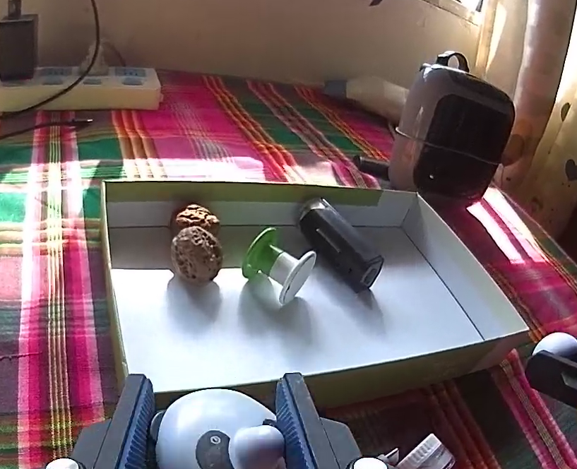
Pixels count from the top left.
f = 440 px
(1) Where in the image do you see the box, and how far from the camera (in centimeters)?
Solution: [462, 361], 23cm
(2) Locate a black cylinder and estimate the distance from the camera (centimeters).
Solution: [342, 244], 27cm
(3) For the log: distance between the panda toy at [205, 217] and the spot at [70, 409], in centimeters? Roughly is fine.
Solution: There isn't a panda toy in this view.
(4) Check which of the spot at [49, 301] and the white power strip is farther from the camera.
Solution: the white power strip
